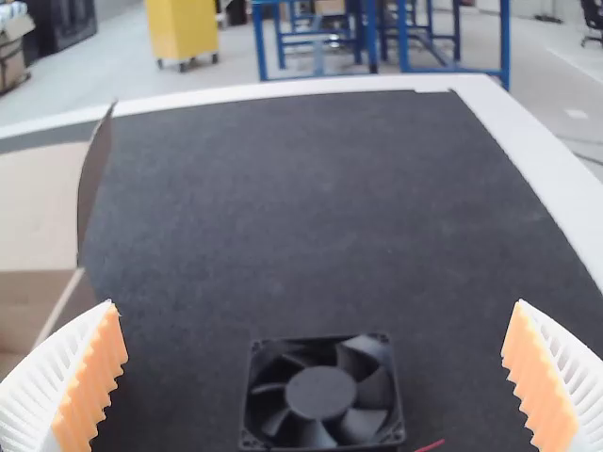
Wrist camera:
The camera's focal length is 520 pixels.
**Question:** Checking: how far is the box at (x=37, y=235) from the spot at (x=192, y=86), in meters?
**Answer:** 3.54

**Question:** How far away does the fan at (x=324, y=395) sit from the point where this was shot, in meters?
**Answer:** 0.30

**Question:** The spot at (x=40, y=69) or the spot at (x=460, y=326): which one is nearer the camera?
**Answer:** spot at (x=460, y=326)

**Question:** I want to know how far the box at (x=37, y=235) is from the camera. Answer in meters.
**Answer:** 0.34

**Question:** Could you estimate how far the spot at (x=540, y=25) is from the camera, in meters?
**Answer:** 5.87

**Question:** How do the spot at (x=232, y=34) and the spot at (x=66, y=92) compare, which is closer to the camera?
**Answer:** spot at (x=66, y=92)

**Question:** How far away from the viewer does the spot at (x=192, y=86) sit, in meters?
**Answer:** 3.64

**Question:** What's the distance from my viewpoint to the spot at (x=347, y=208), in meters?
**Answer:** 0.55

